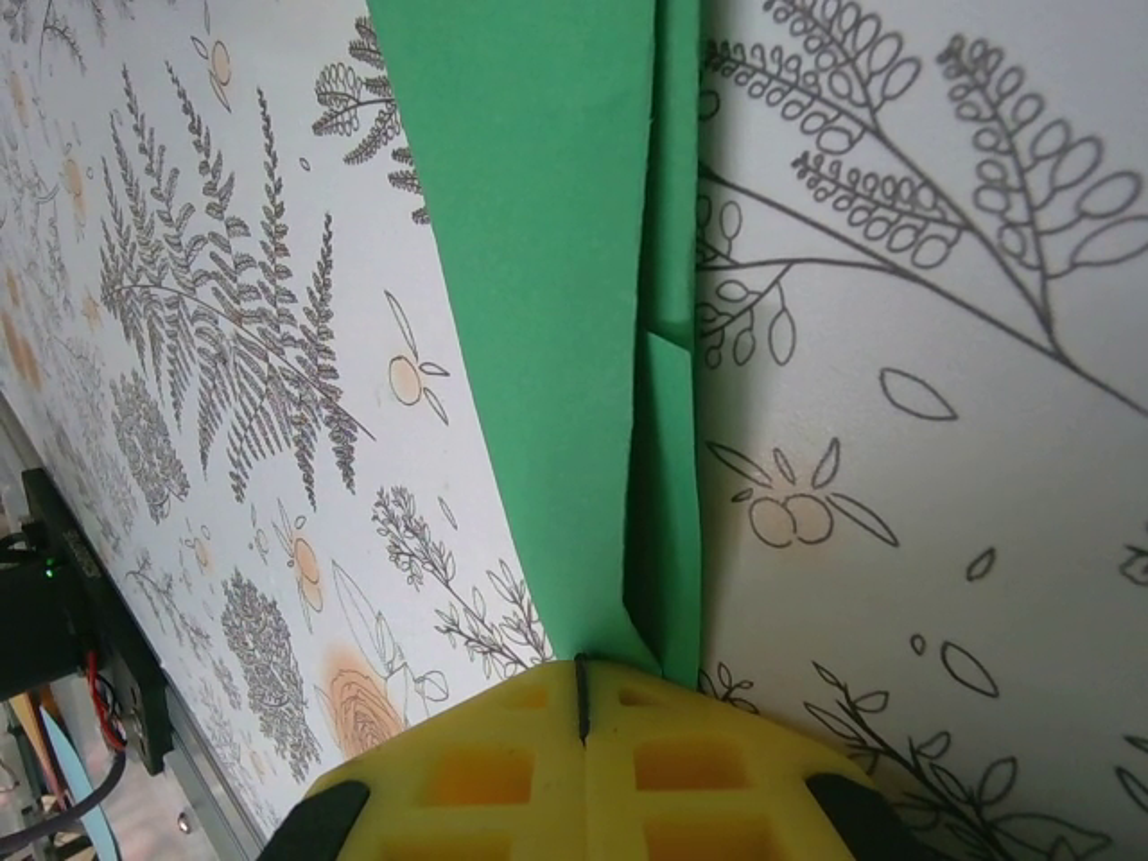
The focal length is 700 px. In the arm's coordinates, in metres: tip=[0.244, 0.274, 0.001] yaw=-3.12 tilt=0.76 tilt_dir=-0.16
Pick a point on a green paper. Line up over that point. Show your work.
Green paper: pixel (528, 97)
Spot straight below the gripper: (594, 691)
Error right in the image ≈ -0.002 m
Error up in the image ≈ 0.073 m
Image right, in the arm's axes = (cos(yaw), sin(yaw)) = (cos(-3.12), sin(-3.12)) = (-1.000, -0.022)
Image up, in the arm's axes = (-sin(yaw), cos(yaw)) = (0.022, -1.000)
Move = error right × image right + error up × image up = -0.002 × (-1.000, -0.022) + 0.073 × (0.022, -1.000) = (0.004, -0.073) m
Target = tip + move = (0.244, 0.274) + (0.004, -0.073) = (0.248, 0.201) m
Length of the move = √(0.004² + (-0.073)²) = 0.073 m
Already lined up (within 0.02 m)? 0.073 ≥ 0.02, so no
